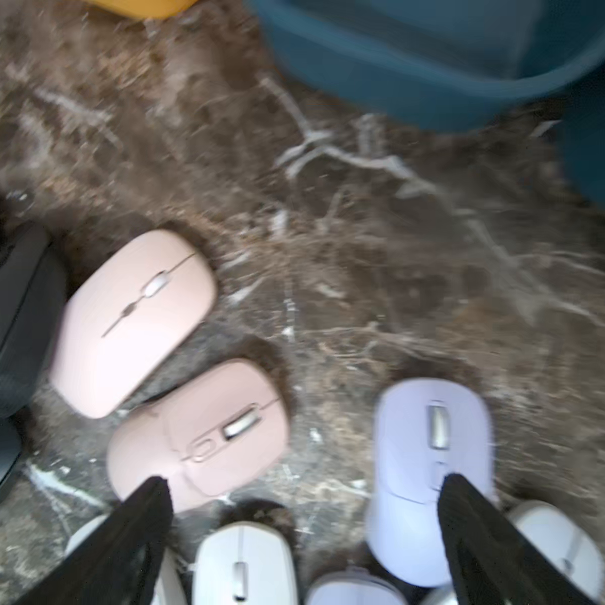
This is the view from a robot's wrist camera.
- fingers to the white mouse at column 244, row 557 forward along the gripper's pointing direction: 4.6 centimetres
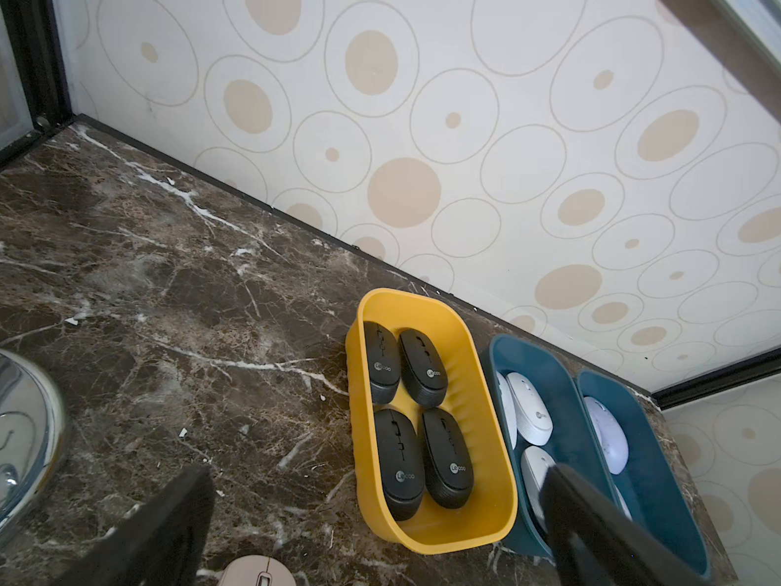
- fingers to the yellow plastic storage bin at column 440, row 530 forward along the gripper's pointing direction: 13.1 centimetres
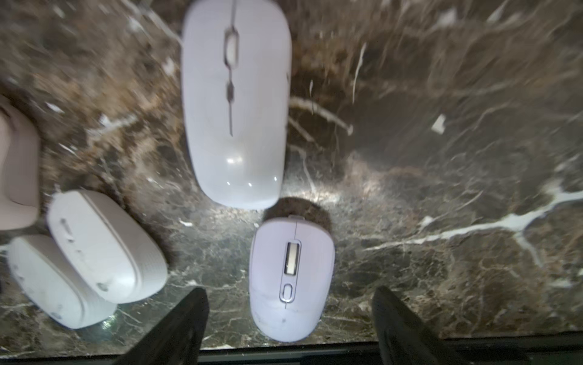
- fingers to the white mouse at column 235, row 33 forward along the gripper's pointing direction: 5.2 centimetres
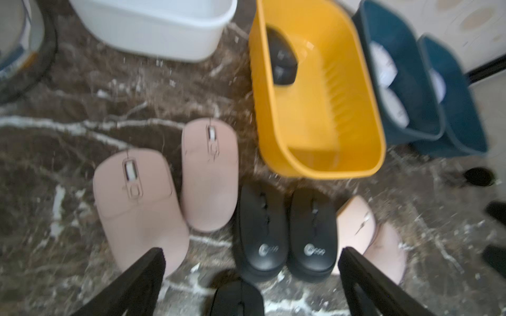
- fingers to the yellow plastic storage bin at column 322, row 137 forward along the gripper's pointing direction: 19.7 centimetres
